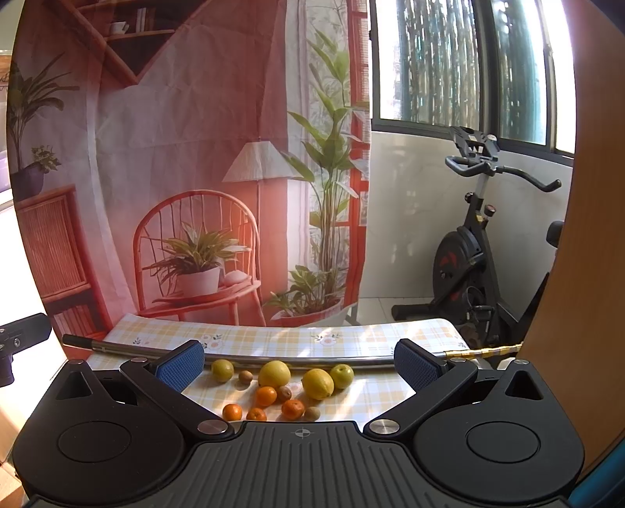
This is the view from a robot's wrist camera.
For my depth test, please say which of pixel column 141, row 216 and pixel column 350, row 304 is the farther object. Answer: pixel column 350, row 304
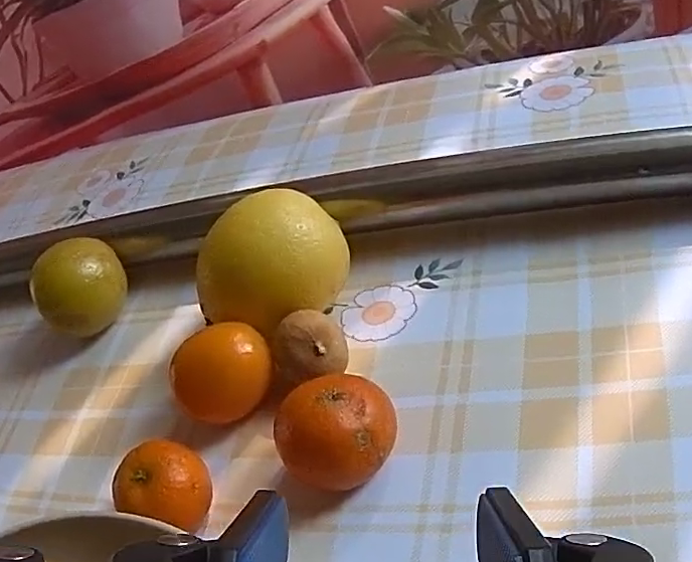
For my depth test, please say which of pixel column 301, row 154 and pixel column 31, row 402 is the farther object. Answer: pixel column 301, row 154
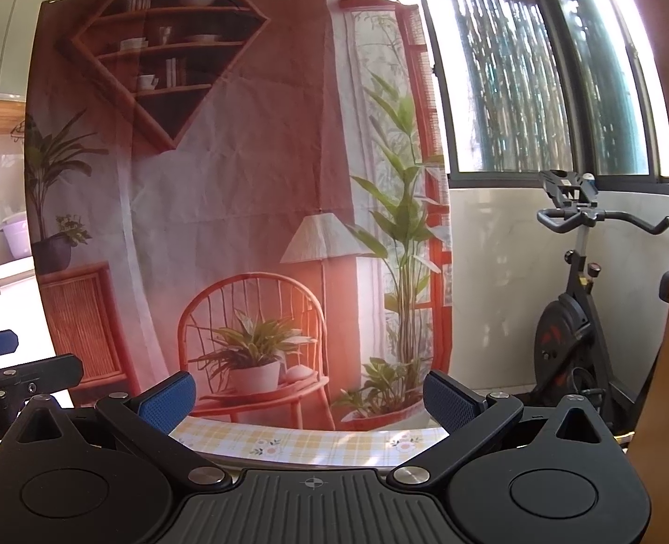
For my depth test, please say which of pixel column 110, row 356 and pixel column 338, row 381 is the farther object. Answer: pixel column 338, row 381
